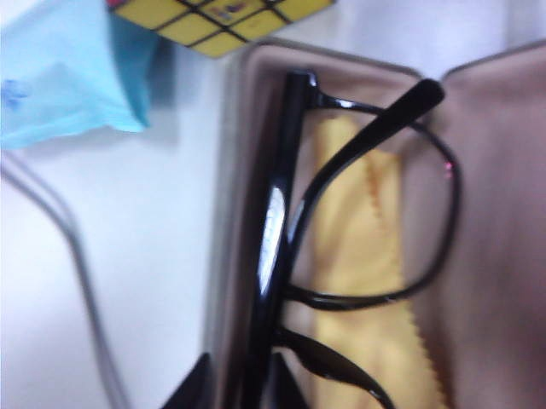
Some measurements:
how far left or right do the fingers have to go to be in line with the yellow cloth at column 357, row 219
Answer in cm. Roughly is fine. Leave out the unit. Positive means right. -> 3
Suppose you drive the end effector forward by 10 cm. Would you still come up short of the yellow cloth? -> No.
